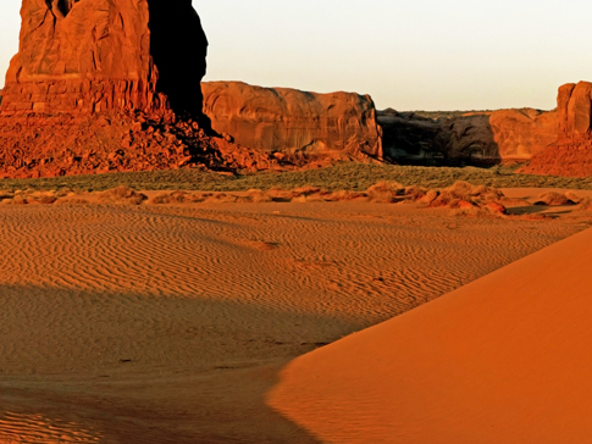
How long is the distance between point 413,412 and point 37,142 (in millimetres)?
63606

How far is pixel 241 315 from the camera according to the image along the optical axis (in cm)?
1722

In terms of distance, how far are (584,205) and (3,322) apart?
2206 centimetres

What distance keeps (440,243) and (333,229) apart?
160 cm

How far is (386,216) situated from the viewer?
30.5m

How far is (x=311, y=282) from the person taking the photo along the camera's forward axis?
1978cm

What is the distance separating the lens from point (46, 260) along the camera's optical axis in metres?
19.1

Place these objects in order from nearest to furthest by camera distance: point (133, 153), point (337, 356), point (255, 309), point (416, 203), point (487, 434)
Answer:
point (487, 434) < point (337, 356) < point (255, 309) < point (416, 203) < point (133, 153)

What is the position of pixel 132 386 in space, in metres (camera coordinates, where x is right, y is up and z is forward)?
(-1.24, -1.27, 12.34)

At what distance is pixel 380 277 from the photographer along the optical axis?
66.9 feet

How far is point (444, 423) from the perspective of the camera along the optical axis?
33.7 feet

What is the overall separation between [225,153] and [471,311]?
196 feet

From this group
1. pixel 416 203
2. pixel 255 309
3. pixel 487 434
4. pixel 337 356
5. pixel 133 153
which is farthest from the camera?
pixel 133 153

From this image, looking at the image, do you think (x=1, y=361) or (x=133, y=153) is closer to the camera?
(x=1, y=361)

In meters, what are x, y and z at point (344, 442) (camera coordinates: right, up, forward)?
(0.28, -1.33, 9.89)

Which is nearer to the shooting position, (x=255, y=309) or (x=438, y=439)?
(x=438, y=439)

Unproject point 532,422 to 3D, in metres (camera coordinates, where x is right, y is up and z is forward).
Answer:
(1.33, -1.18, 9.88)

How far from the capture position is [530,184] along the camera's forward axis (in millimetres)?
53731

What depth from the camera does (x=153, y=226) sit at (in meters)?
22.0

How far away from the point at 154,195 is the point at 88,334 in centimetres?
2864

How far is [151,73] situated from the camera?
74877 mm

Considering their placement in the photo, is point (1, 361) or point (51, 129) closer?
point (1, 361)

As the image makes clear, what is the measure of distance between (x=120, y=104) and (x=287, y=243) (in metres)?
53.6
